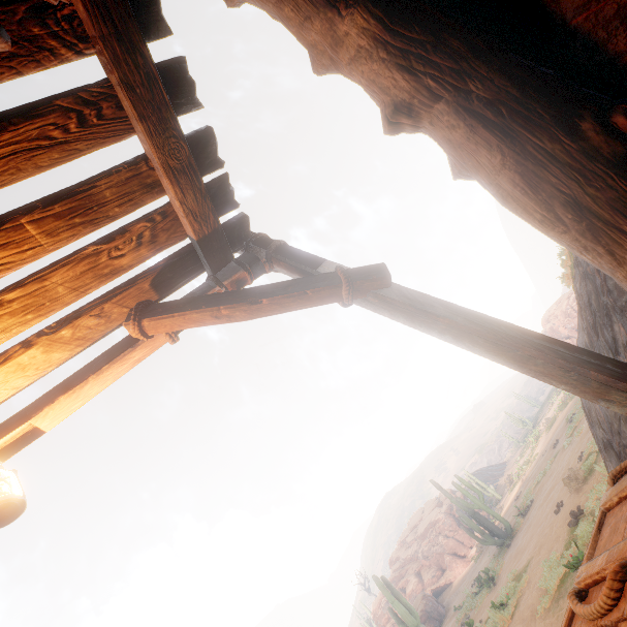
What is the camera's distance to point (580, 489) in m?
9.20

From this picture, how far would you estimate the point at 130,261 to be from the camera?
2777mm

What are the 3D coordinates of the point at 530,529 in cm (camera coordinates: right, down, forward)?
(798, 794, 1198)

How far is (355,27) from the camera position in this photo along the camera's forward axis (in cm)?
132

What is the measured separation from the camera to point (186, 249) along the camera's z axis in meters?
3.10

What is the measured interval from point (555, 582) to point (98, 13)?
1096 cm

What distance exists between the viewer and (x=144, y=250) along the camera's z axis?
2813 mm

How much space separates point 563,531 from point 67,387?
11.4 m

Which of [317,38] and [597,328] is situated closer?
[317,38]

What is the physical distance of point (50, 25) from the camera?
1876 mm

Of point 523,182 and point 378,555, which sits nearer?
point 523,182

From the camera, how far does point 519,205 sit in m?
1.28

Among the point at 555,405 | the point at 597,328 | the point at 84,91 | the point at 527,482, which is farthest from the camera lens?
the point at 555,405

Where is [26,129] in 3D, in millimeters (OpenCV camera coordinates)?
(-1712, -1097, 2007)

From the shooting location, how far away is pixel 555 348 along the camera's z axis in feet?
6.59

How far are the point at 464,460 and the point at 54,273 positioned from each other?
276 ft

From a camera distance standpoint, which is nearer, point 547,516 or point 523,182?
point 523,182

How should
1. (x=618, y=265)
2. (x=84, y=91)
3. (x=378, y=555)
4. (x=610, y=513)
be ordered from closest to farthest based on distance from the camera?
(x=618, y=265) < (x=610, y=513) < (x=84, y=91) < (x=378, y=555)

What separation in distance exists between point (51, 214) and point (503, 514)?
87.9ft

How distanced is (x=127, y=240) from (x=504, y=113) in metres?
2.65

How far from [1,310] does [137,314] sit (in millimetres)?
826

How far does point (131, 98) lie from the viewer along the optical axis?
7.18 feet

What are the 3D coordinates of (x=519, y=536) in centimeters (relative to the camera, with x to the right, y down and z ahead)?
(824, 894, 1307)
